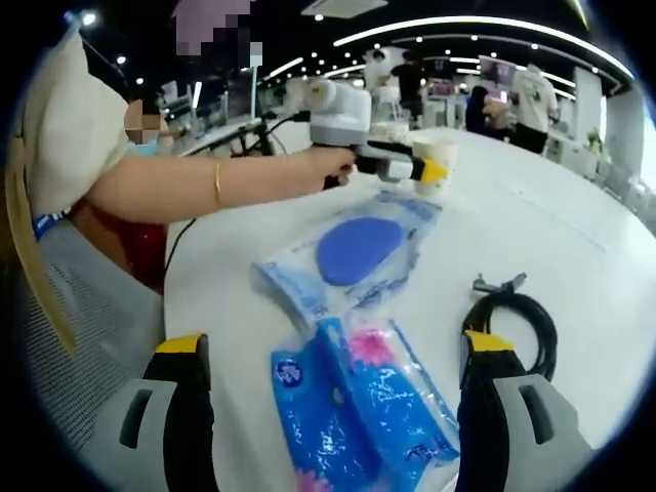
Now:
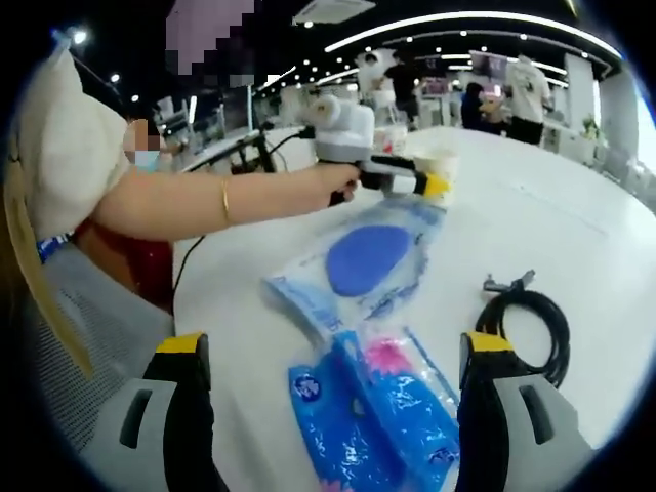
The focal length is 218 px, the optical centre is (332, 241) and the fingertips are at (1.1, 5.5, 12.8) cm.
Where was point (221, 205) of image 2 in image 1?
[214, 187]
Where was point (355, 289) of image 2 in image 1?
[344, 279]
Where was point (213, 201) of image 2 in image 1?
[207, 183]
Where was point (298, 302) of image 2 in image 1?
[286, 288]
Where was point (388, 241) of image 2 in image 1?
[381, 234]
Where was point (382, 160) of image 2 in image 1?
[379, 145]
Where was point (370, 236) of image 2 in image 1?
[363, 227]
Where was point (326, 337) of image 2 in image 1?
[311, 323]
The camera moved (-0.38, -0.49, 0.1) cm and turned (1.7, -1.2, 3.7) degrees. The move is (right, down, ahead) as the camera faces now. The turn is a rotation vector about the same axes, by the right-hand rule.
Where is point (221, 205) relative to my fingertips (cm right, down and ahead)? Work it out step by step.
Same point in image 1: (214, 187)
Lens distortion: too large to triangulate
Estimated depth: about 20.4 cm
Right of the camera: about -11.5 cm
Down from the camera: about -3.8 cm
From the fingertips = (right, down, depth) - fingertips = (-11.5, -3.8, 20.4) - (1.1, 5.5, 12.8) = (-12.6, -9.3, 7.6) cm
If I closed now, would that point be between the fingertips? no
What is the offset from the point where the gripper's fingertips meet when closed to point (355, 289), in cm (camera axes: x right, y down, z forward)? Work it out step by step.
Same point in image 1: (344, 279)
Lens distortion: small
Without the rotation = (344, 279) rotated by (-1.7, 1.2, -3.7) degrees = (351, 285)
Parallax in x = 351 - 355 = -4 px, too small to triangulate
Estimated depth: about 20.3 cm
Right of the camera = (x - centre x) * depth / focal length = (355 - 332) * 20.3 / 218 = 2.1 cm
Down from the camera = (y - centre y) * depth / focal length = (289 - 241) * 20.3 / 218 = 4.5 cm
From the fingertips = (right, down, depth) - fingertips = (2.1, 4.5, 20.3) - (1.1, 5.5, 12.8) = (1.0, -1.0, 7.5) cm
If I closed now, would that point be between the fingertips? no
